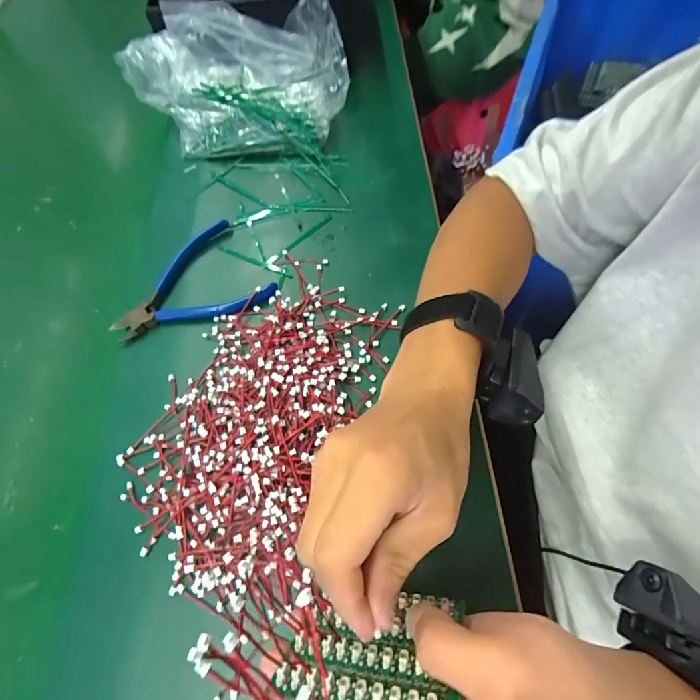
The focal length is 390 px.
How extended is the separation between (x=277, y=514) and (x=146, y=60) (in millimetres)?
501

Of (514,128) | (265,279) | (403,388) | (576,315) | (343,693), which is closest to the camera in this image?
(343,693)

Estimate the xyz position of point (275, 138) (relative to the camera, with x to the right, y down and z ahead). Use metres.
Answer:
(-0.081, -0.232, 0.428)

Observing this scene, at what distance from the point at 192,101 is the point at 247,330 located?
0.939 feet

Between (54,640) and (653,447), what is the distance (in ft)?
6.26

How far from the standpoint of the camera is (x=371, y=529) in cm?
15.3

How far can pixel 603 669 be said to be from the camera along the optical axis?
161 mm

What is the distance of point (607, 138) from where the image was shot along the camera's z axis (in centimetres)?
25.0

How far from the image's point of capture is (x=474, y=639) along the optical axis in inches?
6.30

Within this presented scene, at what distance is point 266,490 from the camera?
26.9cm

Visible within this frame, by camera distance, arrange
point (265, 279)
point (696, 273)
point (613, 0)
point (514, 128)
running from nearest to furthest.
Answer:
point (696, 273) → point (265, 279) → point (514, 128) → point (613, 0)

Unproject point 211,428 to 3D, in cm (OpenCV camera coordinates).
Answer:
(-10.4, 6.0, 29.5)

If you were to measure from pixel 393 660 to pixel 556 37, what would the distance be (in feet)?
3.12

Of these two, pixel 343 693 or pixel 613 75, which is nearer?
pixel 343 693

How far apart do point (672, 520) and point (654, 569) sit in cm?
9.2

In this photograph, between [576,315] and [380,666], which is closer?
[380,666]

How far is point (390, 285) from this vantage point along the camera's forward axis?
357 mm

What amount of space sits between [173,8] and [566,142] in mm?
405

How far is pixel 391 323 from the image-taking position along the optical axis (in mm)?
332

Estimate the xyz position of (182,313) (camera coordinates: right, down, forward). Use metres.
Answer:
(-0.148, -0.033, 0.346)

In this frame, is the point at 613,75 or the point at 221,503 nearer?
the point at 221,503

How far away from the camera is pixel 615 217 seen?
274 mm

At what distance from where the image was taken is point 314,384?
300 millimetres
